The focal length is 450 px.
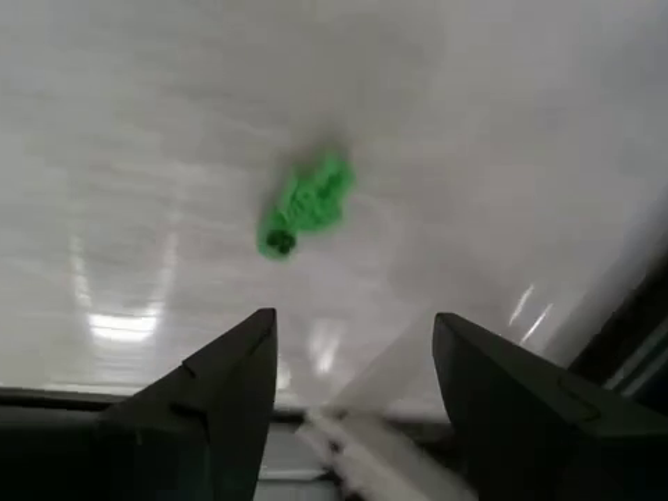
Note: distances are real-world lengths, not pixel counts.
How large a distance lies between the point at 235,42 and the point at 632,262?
14.7 cm

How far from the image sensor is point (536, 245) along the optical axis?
0.149 meters

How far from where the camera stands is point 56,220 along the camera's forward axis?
0.394 feet

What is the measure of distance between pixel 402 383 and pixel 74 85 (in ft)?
0.481

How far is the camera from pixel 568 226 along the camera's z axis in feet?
0.482

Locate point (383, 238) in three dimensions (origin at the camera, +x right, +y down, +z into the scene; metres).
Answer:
(0.015, -0.004, 0.139)

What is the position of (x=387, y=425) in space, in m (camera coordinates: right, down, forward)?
(0.022, 0.074, 0.191)

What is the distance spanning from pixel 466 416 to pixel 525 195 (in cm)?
7.7

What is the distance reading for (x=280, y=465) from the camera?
0.602ft

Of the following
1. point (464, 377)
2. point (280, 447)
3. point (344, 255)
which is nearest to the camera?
point (464, 377)

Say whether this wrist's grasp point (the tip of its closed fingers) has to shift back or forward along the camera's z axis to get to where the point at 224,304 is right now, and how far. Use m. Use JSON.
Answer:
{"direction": "forward", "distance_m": 0.034}

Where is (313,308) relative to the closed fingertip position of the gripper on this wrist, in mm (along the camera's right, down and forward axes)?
(-12, 0, 41)

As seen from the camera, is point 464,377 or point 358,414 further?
point 358,414

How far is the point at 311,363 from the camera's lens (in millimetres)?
164

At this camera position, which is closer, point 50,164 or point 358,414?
point 50,164

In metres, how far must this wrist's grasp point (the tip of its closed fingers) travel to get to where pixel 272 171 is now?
0.048

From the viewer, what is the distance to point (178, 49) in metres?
0.102

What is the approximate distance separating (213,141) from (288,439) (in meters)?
0.123

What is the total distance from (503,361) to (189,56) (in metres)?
0.093

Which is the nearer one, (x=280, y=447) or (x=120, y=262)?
(x=120, y=262)

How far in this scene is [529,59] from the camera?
115 millimetres

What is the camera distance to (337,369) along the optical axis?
16.7 cm

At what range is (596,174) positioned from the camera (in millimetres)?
137

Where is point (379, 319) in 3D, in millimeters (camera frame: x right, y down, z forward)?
(15, 24, 157)

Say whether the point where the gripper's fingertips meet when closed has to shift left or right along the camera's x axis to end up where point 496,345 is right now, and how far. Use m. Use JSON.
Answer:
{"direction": "right", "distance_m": 0.025}

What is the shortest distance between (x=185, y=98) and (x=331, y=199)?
0.045 metres

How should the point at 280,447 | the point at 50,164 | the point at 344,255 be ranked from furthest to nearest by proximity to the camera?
1. the point at 280,447
2. the point at 344,255
3. the point at 50,164
